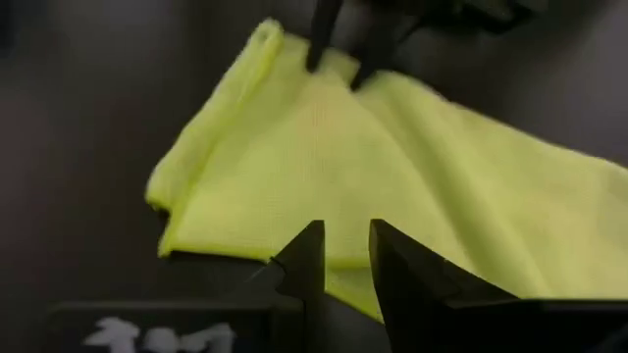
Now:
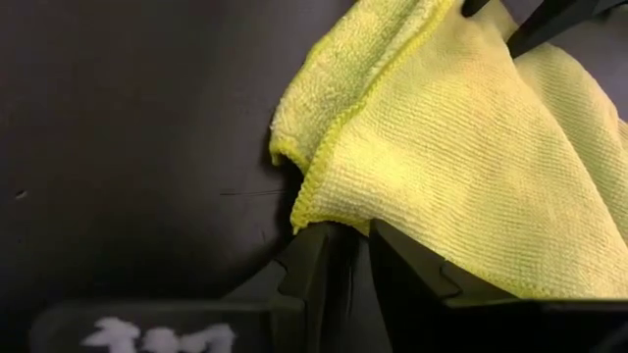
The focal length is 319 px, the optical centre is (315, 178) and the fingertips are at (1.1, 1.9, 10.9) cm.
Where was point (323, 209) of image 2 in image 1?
[183, 240]
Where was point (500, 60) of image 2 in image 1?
[342, 97]
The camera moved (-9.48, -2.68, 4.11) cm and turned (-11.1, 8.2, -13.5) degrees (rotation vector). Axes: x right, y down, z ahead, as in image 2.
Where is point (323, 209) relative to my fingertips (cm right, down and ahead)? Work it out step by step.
Same point in image 1: (183, 240)
Lens distortion: small
Corrected for the turn = (183, 240) rotated by (11.1, -8.2, 13.5) degrees = (123, 140)
Shift in x = 123 − 323 = -200 px
Pixels from centre = 123 − 315 = -192 px
Depth = (focal length × move right − pixels from centre × move ahead) / shift = (319 × (-9.48) − (-192) × 4.11) / (-200) = (-3024.12 − (-789.12)) / (-200) = -2235 / (-200) = 11.2 cm
Right of the camera = (x − centre x) × depth / focal length = (323 − 315) × 11.2 / 319 = 0.3 cm
Down from the camera = (y − centre y) × depth / focal length = (209 − 178) × 11.2 / 319 = 1.1 cm
From the fingertips = (right, down, depth) − fingertips = (0.3, 1.1, 11.2) − (1.1, 1.9, 10.9) = (-0.8, -0.8, 0.3) cm
Between the fingers? maybe
